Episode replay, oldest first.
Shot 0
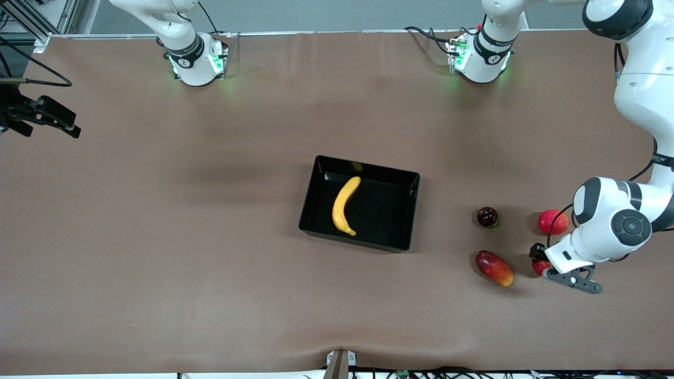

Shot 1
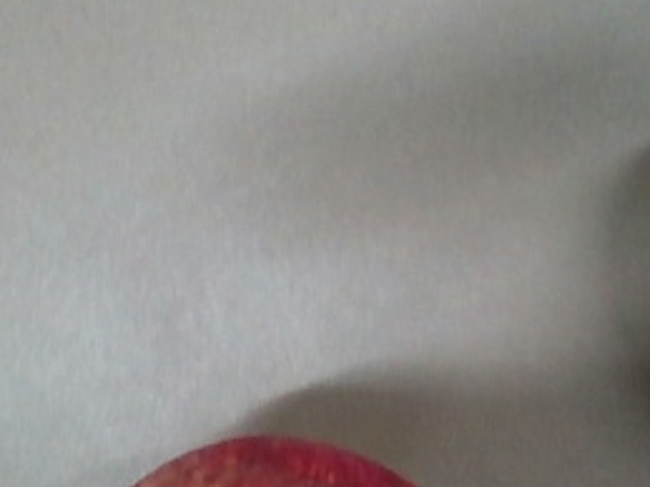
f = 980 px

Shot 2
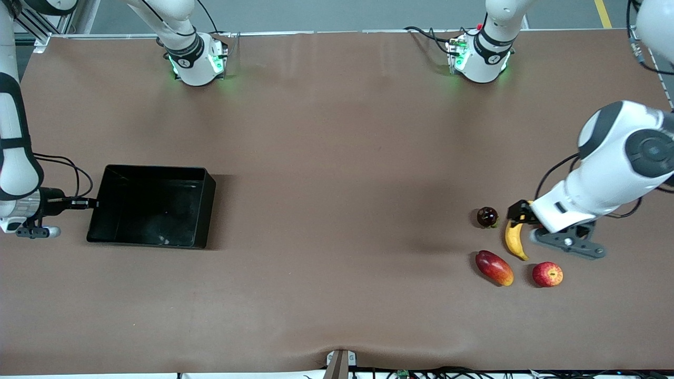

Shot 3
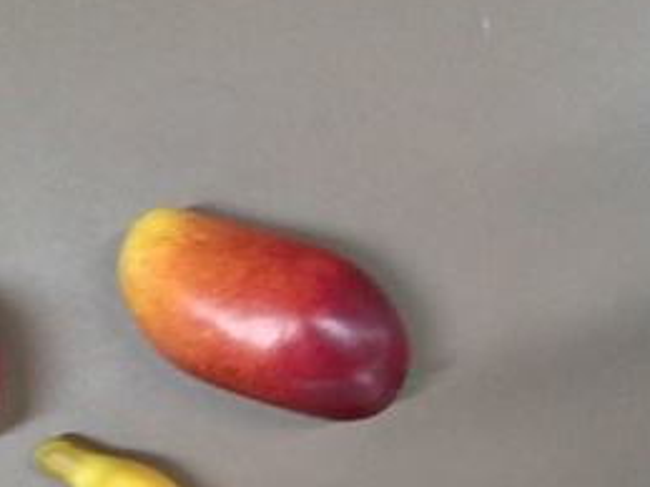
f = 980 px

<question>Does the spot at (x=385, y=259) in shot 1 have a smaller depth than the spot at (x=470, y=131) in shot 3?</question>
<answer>yes</answer>
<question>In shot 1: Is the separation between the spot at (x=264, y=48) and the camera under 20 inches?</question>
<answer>yes</answer>
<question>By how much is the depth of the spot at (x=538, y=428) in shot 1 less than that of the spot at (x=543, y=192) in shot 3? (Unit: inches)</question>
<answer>9</answer>
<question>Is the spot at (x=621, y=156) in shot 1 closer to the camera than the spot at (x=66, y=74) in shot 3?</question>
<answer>yes</answer>
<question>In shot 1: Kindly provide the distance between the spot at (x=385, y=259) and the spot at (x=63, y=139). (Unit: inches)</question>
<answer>3</answer>
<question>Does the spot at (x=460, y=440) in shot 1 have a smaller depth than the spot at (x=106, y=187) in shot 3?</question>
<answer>yes</answer>
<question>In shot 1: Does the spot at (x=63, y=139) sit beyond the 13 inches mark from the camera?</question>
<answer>no</answer>
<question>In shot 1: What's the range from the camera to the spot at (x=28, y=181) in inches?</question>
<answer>8</answer>
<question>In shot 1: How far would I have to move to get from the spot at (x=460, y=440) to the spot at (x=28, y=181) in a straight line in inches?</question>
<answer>4</answer>
